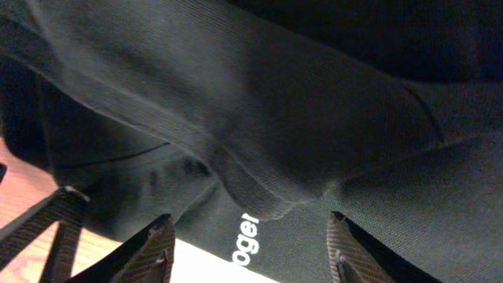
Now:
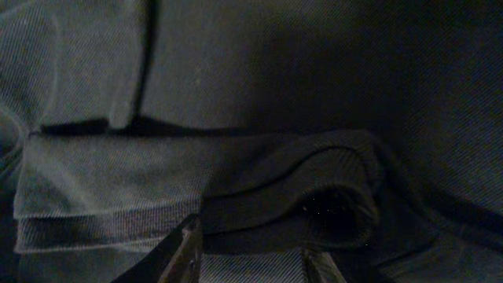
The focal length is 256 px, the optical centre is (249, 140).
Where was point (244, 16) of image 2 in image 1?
out of view
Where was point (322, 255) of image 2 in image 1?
on the gripper
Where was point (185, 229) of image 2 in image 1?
on the gripper
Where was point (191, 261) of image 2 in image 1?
on the gripper
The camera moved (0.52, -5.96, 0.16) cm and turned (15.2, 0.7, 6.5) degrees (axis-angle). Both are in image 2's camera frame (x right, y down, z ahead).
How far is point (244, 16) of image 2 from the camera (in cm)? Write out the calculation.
Match in image 1: out of view, so can't triangulate
Depth by eye ≈ 10.3 cm
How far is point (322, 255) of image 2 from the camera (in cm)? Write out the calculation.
Match in image 1: it moves with the camera, so can't triangulate
Depth by eye ≈ 6.6 cm
